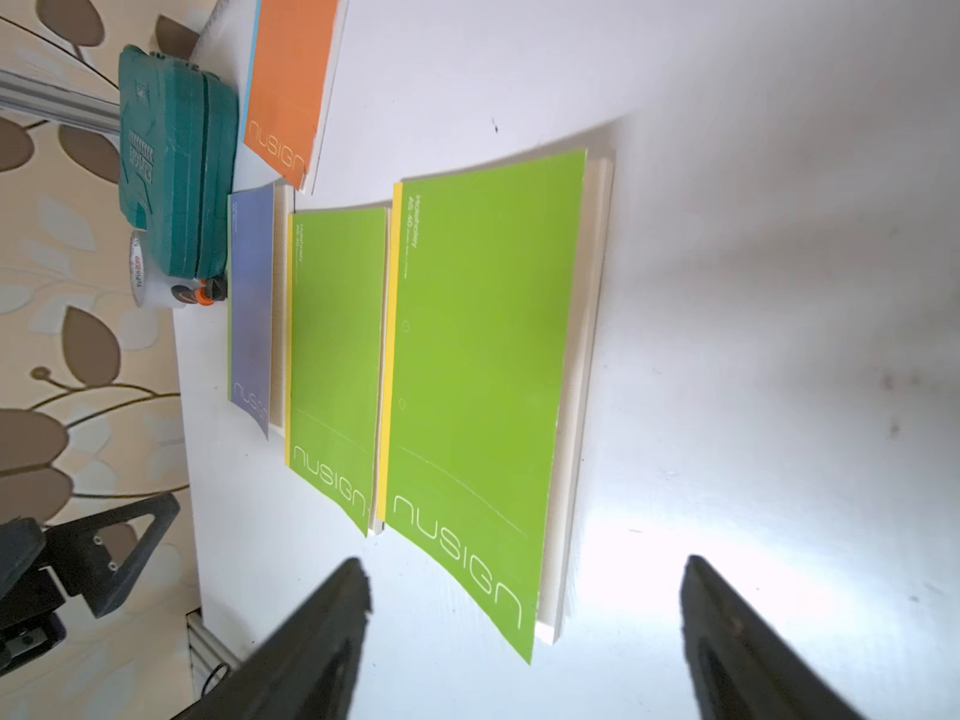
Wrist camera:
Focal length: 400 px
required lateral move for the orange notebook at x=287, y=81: left
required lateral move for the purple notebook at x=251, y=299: left
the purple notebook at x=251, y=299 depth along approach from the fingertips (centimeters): 29.8
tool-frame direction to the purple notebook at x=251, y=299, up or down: down
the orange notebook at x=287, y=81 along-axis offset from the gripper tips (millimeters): 307
